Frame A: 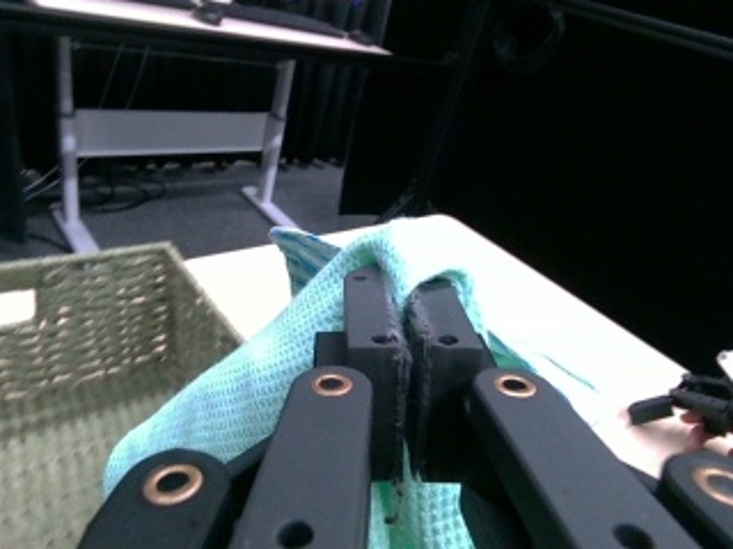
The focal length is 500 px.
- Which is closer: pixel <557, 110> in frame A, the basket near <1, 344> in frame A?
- the basket near <1, 344> in frame A
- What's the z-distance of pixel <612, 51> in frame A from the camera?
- about 134 cm
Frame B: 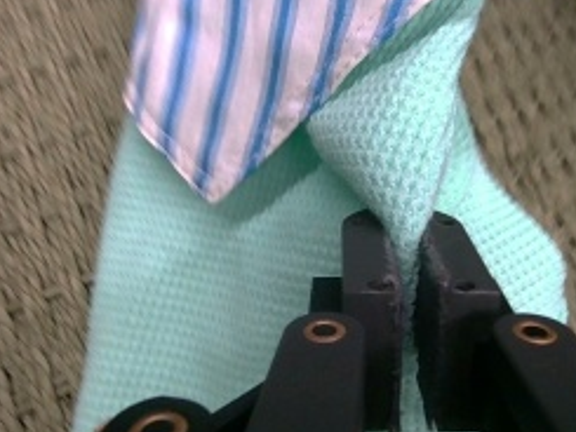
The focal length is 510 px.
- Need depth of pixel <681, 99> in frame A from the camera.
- about 121 cm
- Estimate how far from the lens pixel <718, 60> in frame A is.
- about 114 cm
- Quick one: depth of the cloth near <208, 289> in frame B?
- about 13 cm
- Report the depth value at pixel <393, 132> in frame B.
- about 9 cm
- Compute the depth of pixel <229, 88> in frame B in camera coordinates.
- about 13 cm
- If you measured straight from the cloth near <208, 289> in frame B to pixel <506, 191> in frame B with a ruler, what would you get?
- about 11 cm
